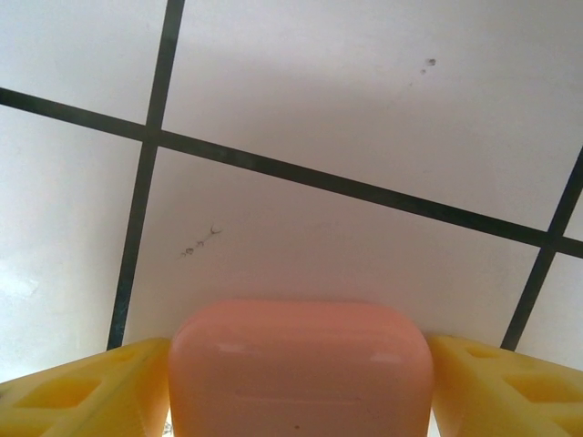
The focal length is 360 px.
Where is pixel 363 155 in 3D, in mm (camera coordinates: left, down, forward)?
(-17, -16, 85)

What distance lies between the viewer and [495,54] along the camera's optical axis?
0.260ft

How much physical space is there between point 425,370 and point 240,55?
0.08 meters

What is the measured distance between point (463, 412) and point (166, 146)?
0.09 m

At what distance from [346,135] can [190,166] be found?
38mm

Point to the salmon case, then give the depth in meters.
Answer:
(301, 373), 0.073 meters

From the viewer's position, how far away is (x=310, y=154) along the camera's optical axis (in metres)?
0.09

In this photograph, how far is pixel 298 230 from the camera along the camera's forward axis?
0.291 feet

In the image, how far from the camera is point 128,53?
0.08 meters

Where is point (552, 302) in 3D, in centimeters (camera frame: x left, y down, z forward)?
(-6.5, 2.0, 8.9)

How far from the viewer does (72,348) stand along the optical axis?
0.10 m

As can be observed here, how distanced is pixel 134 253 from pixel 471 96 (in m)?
0.09

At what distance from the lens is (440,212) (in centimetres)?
8.6

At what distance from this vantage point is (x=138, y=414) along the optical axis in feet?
0.24

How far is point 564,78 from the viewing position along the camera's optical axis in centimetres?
7.9
